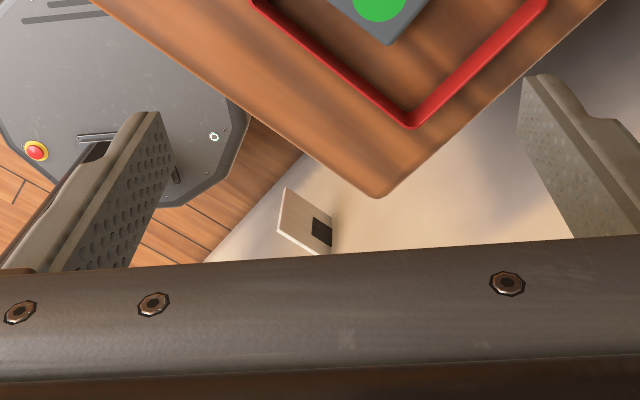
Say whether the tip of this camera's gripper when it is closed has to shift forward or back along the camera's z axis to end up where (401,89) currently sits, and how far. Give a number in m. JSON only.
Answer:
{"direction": "forward", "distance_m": 0.238}

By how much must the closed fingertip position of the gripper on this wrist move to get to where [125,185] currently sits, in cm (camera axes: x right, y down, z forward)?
(-5.6, 2.1, -2.9)

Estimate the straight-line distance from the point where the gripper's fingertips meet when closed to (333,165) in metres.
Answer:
0.283

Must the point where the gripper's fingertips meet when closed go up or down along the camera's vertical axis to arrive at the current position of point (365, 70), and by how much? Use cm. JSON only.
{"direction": "up", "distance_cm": 7.5}

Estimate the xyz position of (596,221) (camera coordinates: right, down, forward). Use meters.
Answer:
(0.059, 0.005, 0.108)

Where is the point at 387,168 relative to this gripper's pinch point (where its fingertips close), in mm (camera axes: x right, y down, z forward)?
(53, -3, 282)

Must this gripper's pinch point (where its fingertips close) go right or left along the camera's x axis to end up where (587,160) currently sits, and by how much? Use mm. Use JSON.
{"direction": "right", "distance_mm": 53}

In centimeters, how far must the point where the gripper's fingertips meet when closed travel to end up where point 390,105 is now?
24.4

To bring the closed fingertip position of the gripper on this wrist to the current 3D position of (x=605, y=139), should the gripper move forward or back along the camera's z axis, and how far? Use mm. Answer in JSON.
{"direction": "back", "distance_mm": 44}

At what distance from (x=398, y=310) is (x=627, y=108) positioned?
53.9 centimetres

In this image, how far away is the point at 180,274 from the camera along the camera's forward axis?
0.079 metres

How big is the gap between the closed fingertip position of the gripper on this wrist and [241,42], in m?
0.248

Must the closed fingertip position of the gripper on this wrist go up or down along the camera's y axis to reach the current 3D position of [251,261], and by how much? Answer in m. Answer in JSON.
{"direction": "down", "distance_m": 0.034}

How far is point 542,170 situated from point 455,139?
2.055ft

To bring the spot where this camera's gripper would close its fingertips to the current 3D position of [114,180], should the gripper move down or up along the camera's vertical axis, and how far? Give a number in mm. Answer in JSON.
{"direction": "down", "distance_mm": 20}

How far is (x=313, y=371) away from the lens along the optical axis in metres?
0.063

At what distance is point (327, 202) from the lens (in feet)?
3.324

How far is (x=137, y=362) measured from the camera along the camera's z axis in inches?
2.63

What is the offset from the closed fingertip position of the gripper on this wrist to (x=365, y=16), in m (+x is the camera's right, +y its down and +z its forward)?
(0.024, -0.097, 0.178)
